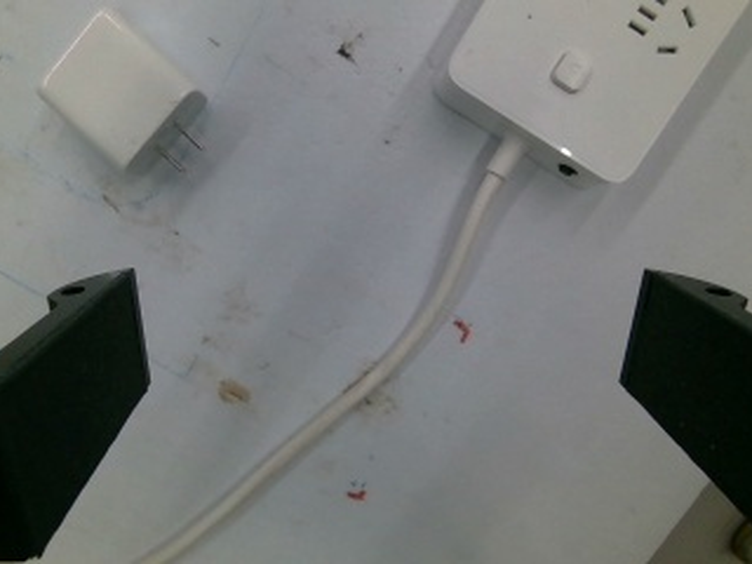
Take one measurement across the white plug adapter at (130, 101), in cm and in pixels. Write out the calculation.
Physical size ≈ 4.6 cm
Edge pixels: (91, 144), (167, 61)
Size in pixels = √((167 − 91)² + (144 − 61)²) = 113 px
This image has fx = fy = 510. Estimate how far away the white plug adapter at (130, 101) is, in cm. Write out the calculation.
Depth = focal length × physical size / size in pixels = 510 × 4.6 / 113 = 20.8 cm
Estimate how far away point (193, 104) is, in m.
0.218
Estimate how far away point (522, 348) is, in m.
0.240
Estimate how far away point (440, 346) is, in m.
0.241
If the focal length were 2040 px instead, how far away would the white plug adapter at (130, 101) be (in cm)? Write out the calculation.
Depth = focal length × physical size / size in pixels = 2040 × 4.6 / 113 = 83.0 cm
